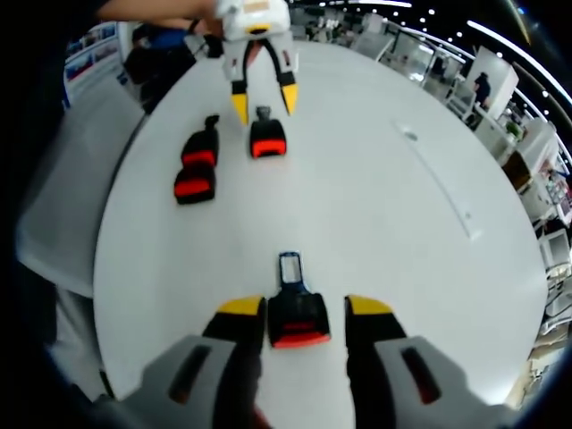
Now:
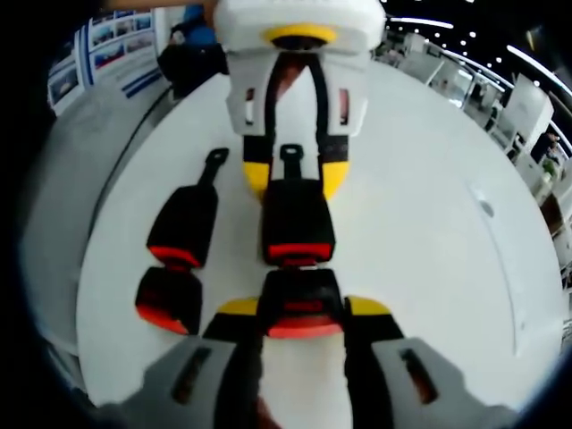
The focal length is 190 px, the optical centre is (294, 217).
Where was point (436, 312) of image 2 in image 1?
[370, 182]
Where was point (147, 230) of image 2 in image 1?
[169, 164]
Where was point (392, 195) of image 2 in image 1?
[328, 126]
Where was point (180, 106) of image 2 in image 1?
[166, 97]
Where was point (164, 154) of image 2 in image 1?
[167, 125]
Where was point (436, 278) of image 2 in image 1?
[365, 165]
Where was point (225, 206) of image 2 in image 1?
[224, 143]
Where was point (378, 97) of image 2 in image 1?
[324, 74]
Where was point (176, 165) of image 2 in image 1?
[181, 129]
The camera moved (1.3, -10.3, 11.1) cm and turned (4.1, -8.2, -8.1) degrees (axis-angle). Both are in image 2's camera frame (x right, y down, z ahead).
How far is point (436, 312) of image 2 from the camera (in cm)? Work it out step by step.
Same point in image 1: (370, 182)
Lens distortion: too large to triangulate
Depth by eye ≈ 12.4 cm
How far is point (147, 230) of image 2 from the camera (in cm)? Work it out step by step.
Same point in image 1: (169, 164)
Lens distortion: too large to triangulate
Depth by eye ≈ 16.1 cm
